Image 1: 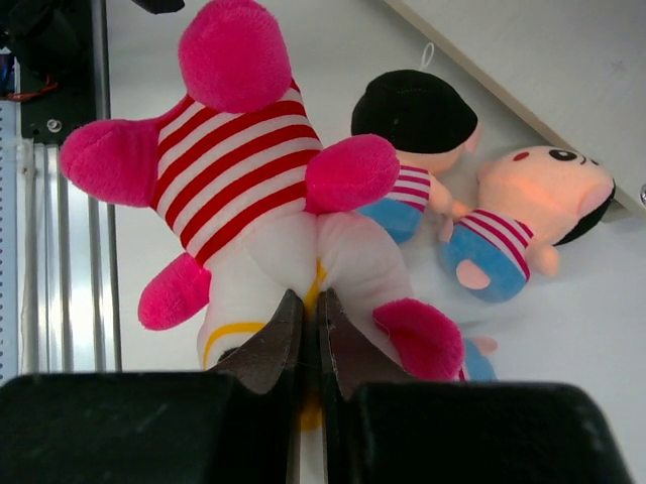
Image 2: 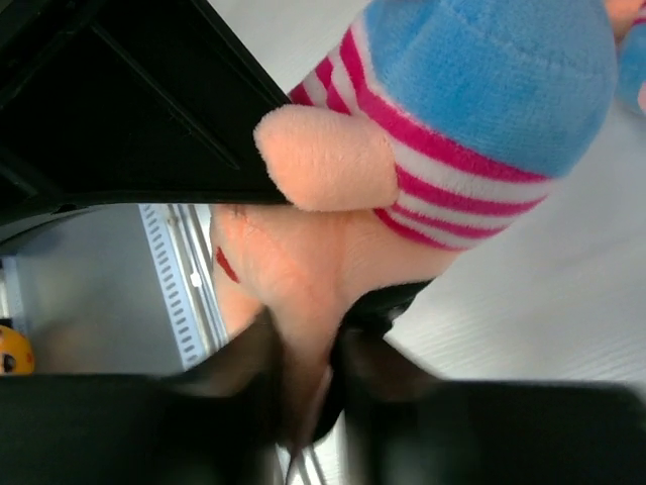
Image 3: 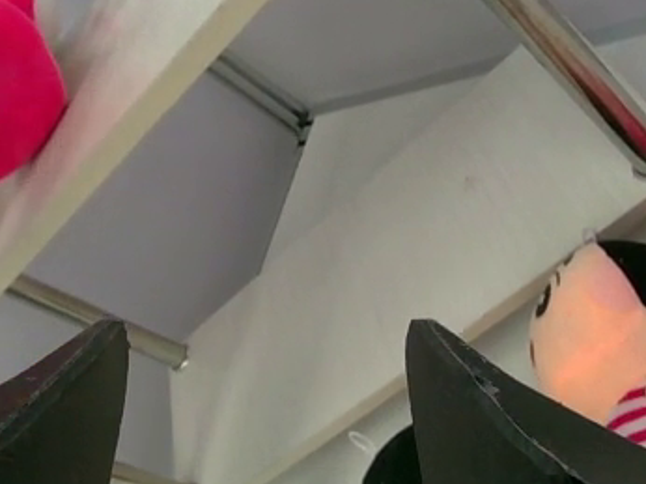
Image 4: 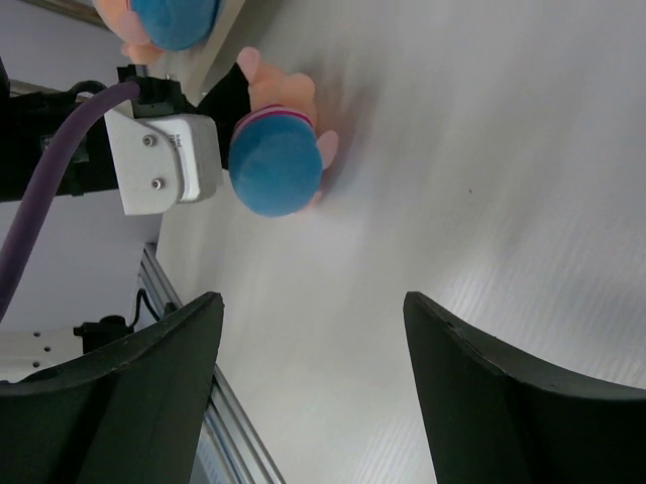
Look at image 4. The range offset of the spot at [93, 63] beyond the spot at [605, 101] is 17.3 inches.
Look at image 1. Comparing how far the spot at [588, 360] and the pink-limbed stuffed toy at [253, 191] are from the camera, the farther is the spot at [588, 360].
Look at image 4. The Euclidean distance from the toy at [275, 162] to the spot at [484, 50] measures 5.8 inches.
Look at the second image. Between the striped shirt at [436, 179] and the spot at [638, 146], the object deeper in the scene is the spot at [638, 146].
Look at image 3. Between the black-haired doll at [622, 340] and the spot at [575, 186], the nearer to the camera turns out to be the black-haired doll at [622, 340].
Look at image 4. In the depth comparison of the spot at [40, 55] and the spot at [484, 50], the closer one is the spot at [484, 50].
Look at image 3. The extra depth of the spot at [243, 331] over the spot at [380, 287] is 4.1 inches.
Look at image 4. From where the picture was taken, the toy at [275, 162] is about 10.9 inches away.
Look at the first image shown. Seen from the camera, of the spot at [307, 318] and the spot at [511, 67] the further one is the spot at [511, 67].
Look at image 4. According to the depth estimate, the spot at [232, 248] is 19.0 inches from the camera.
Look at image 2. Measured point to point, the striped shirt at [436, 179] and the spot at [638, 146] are 9.1 inches apart.
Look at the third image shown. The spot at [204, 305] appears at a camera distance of 33.8 inches.
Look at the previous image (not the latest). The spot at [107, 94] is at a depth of 14.8 inches.
